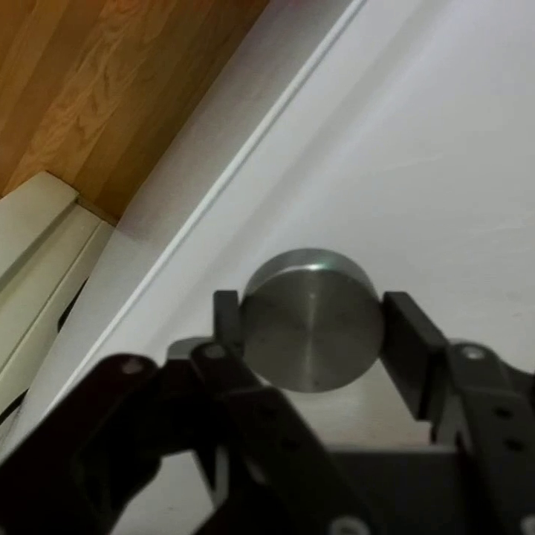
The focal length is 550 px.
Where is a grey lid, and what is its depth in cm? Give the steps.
Pixel: (313, 342)
Endpoints: (295, 391), (324, 249)
Apparent size = sqrt((324 - 295)^2 + (391 - 249)^2) = 145 px
Real size: about 4.5 cm
Distance = focal length * real size / apparent size = 550 * 4.5 / 145 = 17.1 cm
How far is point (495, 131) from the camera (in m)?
0.159
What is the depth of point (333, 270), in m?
0.155
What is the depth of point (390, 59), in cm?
15.3
